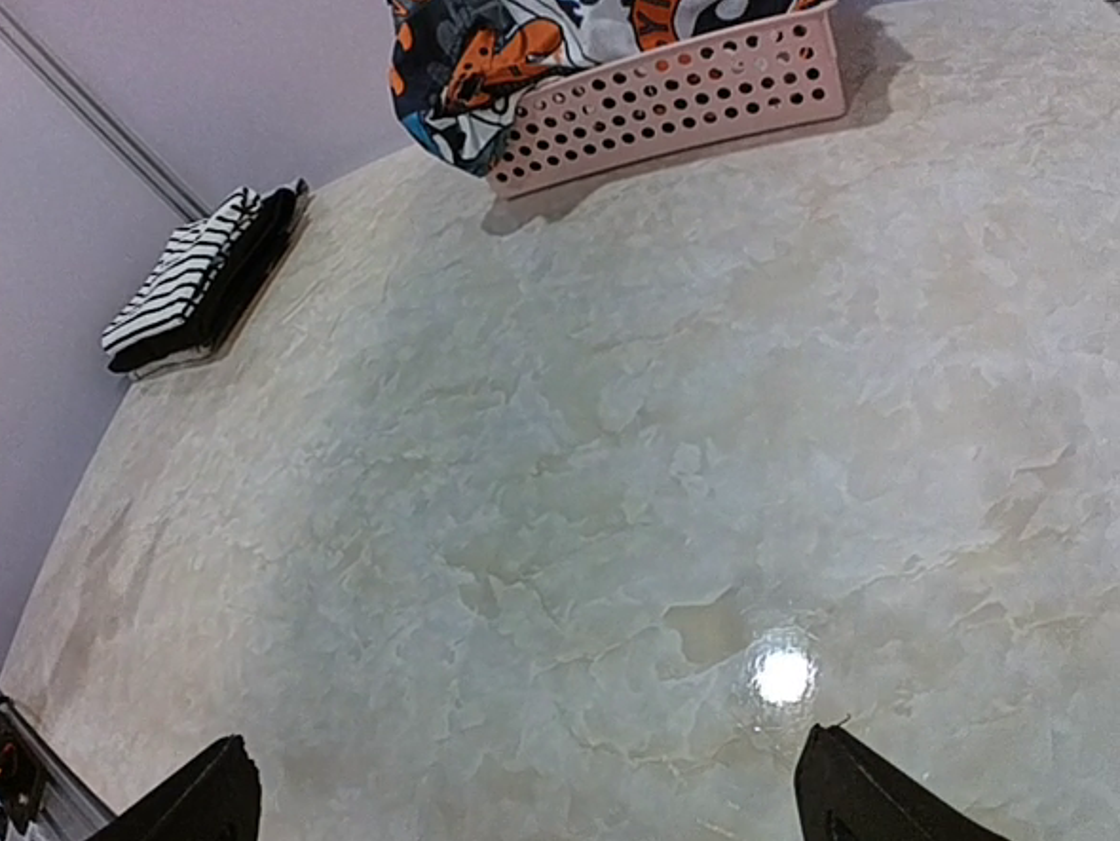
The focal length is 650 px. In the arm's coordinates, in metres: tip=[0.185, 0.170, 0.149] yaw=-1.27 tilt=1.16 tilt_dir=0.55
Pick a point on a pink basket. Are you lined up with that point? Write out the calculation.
Pink basket: pixel (765, 74)
Where the gripper would land if lowered vertically: (731, 816)
Gap right in the picture ≈ 0.125 m
Gap up in the picture ≈ 0.369 m
Picture right, in the arm's axes = (cos(yaw), sin(yaw)) = (cos(-1.27), sin(-1.27)) = (0.296, -0.955)
Picture up, in the arm's axes = (-sin(yaw), cos(yaw)) = (0.955, 0.296)
Move = gap right · picture right + gap up · picture up = 0.125 · (0.296, -0.955) + 0.369 · (0.955, 0.296) = (0.389, -0.010) m
New position = tip + move = (0.185, 0.170) + (0.389, -0.010) = (0.574, 0.160) m
Distance to move = √(0.389² + (-0.010)²) = 0.389 m
Lined up (within 0.02 m)? 0.389 ≥ 0.02, so no
